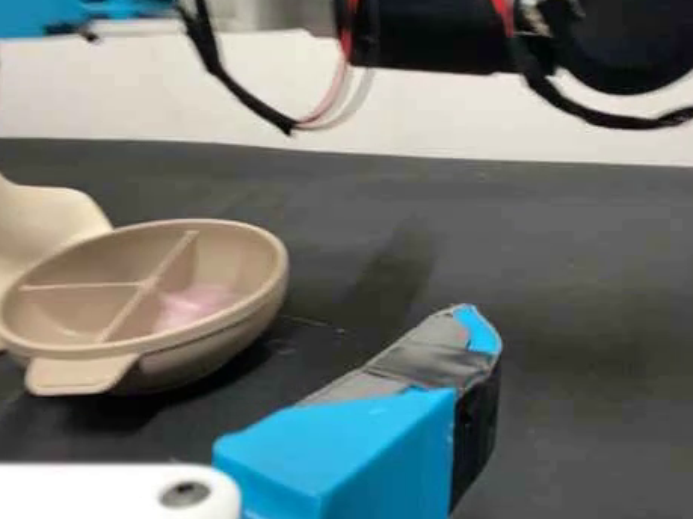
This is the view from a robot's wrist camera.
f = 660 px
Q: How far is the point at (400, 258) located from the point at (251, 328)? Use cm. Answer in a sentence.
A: Taking depth into account, the point at (400, 258) and the point at (251, 328) are 17.4 centimetres apart.
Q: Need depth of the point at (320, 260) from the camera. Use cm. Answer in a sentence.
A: The range from the camera to the point at (320, 260) is 53.9 centimetres.
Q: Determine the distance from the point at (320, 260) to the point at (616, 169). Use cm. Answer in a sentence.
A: In the real scene, the point at (320, 260) and the point at (616, 169) are separated by 31.6 centimetres, point to point.
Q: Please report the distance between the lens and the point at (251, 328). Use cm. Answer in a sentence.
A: The camera's distance to the point at (251, 328) comes out to 39.2 centimetres.
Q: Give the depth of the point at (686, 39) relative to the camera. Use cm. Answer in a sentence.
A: Along the camera's viewing axis, the point at (686, 39) is 23.4 centimetres out.
